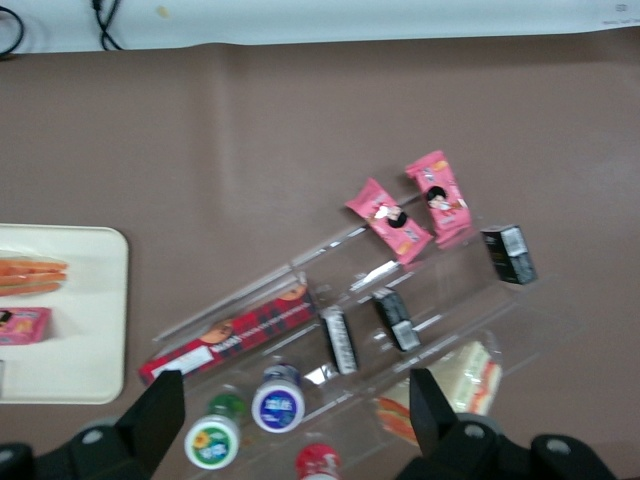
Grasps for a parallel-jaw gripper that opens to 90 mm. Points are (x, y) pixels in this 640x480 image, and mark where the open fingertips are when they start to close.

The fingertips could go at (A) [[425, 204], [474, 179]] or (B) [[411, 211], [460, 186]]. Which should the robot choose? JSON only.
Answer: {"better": "B", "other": "finger_hits_object"}

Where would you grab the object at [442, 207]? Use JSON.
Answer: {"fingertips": [[412, 216], [460, 181]]}

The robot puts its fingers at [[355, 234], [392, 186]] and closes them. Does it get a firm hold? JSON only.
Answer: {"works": true}

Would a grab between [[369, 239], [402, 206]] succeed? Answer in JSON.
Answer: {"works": true}

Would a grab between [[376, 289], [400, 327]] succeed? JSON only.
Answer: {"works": false, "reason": "finger_hits_object"}

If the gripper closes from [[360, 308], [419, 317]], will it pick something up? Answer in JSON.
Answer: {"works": true}

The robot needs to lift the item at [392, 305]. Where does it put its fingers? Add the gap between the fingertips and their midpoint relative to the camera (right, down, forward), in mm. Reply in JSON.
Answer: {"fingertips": [[374, 327], [411, 309]], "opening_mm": 53, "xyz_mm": [87, 99, 491]}

